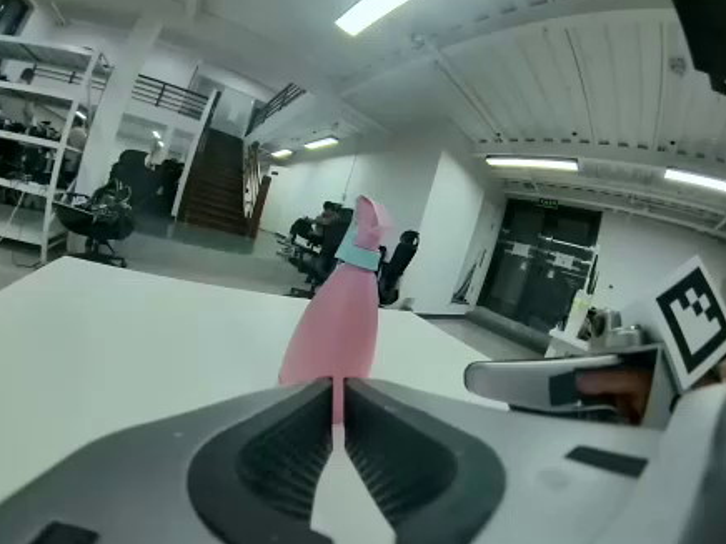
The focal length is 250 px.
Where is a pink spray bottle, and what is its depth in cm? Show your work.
Location: (333, 341)
Edge pixels: (316, 294), (377, 324)
Span in pixels = sqrt((377 - 316)^2 + (324 - 294)^2) = 68 px
Actual span ≈ 5.5 cm
Distance = focal length * actual span / span in pixels = 250 * 5.5 / 68 = 20.2 cm
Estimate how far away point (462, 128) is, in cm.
311.0
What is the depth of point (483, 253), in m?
4.48
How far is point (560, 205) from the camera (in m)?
3.83
